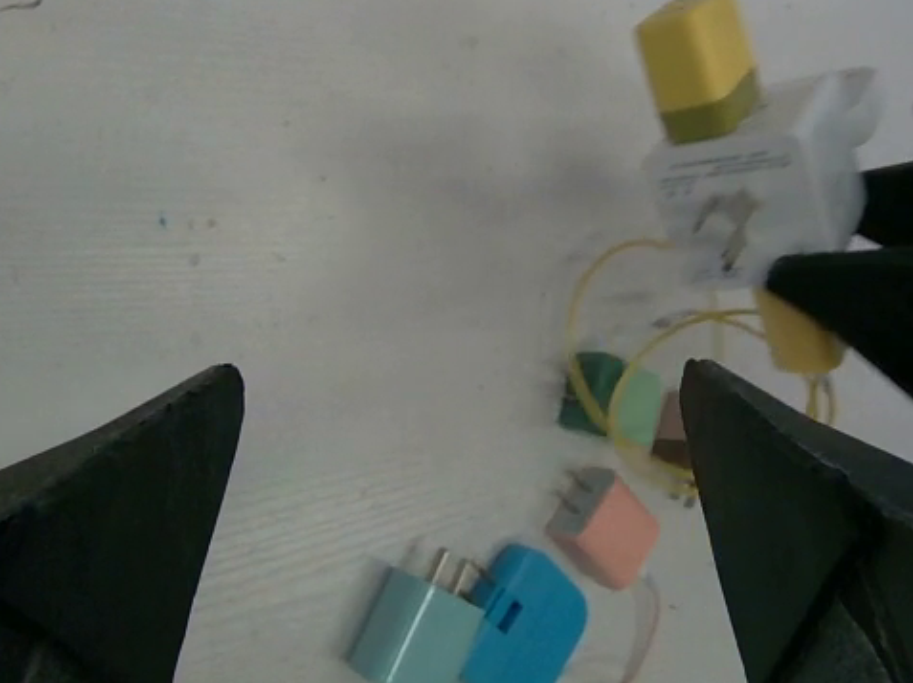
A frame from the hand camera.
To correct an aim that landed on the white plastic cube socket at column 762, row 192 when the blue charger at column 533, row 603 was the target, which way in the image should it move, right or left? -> left
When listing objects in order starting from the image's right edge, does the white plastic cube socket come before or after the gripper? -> before
